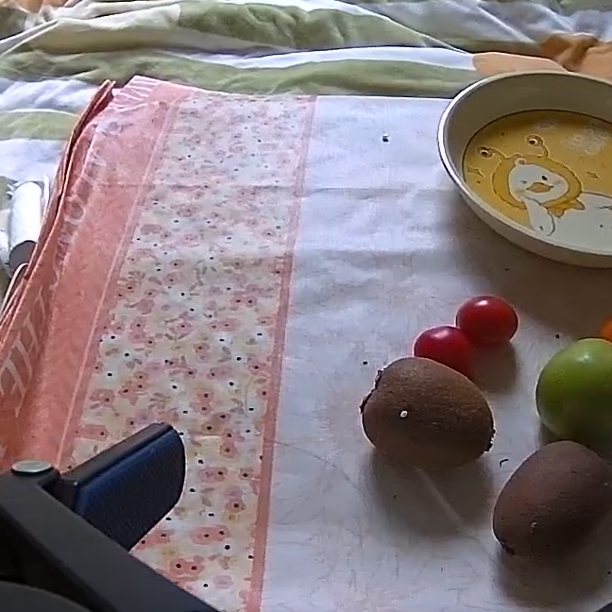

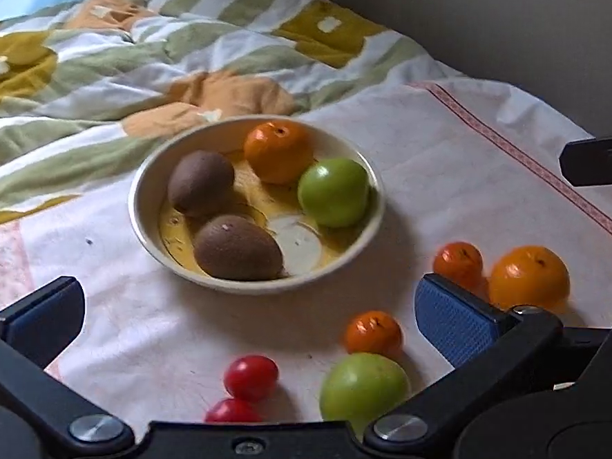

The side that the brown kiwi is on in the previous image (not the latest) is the right.
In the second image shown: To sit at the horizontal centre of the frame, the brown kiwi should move right.
